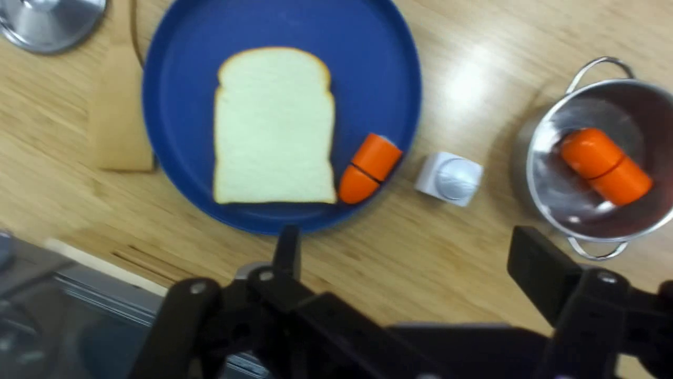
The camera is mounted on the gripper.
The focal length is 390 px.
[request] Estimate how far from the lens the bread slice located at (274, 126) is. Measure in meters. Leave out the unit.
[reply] 0.334
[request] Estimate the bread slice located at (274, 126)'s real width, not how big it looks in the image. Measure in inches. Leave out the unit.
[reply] 4.1
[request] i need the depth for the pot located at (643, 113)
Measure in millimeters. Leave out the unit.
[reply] 306
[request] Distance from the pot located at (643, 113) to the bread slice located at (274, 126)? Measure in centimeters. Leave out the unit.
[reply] 29.8
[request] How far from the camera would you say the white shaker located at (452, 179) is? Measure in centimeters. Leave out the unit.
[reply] 28.9
